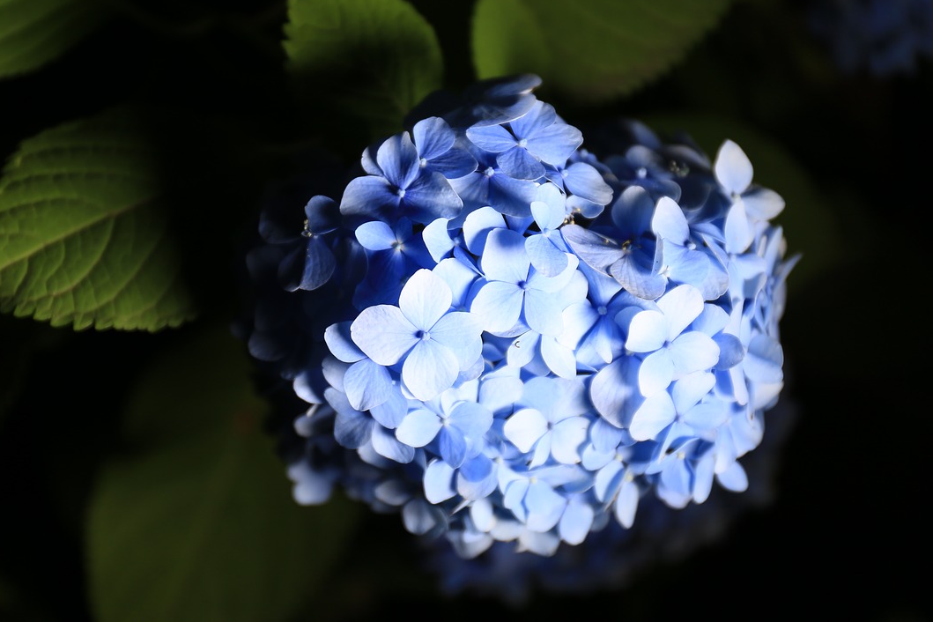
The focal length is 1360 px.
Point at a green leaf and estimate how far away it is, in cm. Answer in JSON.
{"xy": [76, 234], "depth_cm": 39.3}
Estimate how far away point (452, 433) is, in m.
0.361
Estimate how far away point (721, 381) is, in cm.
37.8
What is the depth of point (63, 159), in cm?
40.0
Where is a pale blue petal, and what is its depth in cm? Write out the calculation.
Position in the image: (617, 391)
Opposite edges: (613, 424), (623, 356)
Size in pixels = sqrt((623 - 613)^2 + (424 - 356)^2) = 69 px
Actual size ≈ 1.8 cm
Depth = focal length * actual size / size in pixels = 1360 * 1.8 / 69 = 35.5 cm
